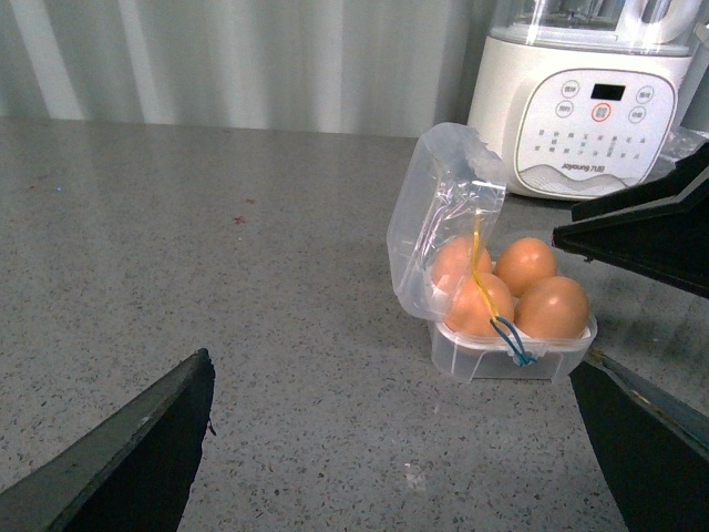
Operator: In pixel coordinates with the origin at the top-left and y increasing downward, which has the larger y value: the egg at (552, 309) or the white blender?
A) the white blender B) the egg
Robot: B)
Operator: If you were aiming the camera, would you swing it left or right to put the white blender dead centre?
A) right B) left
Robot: A)
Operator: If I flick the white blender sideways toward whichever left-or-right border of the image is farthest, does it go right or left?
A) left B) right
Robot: A)
